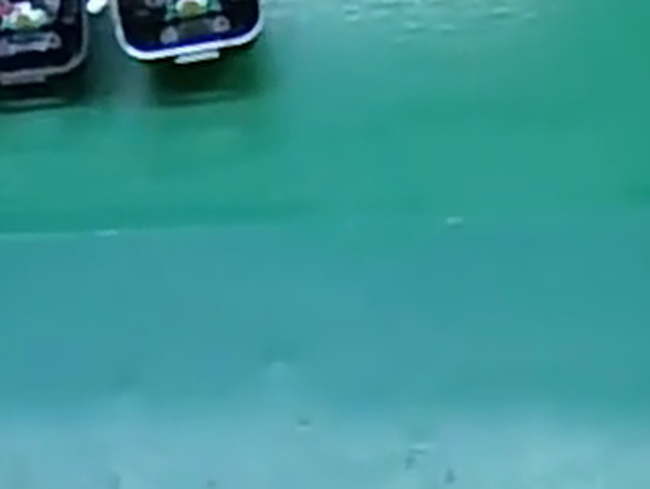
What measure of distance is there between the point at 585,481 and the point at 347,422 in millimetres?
58

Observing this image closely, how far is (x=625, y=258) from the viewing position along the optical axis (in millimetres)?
350

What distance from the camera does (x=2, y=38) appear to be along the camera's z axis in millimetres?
400

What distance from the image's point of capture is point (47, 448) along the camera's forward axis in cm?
33.4

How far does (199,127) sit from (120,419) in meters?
0.097

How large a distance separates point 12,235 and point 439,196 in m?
0.119

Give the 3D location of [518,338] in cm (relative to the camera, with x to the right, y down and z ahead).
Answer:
(4.8, 2.3, 33.8)

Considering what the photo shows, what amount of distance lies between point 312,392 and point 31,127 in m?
0.127

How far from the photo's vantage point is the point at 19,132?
0.397 metres

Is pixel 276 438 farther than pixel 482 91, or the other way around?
pixel 482 91

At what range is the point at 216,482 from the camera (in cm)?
32.7

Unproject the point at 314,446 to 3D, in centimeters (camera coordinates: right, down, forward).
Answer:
(-0.2, 4.9, 32.8)

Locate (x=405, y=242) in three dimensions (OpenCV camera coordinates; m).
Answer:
(0.021, -0.001, 0.358)

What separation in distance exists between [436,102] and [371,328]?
0.254 ft

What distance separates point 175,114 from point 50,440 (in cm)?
11.0

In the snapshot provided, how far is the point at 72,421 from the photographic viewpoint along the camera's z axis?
0.338 meters

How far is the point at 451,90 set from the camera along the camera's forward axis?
0.388 meters

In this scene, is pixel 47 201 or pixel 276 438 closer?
pixel 276 438

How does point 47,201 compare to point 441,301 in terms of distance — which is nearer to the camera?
point 441,301

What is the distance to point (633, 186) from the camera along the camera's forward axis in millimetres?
366

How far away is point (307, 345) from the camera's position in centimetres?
34.2
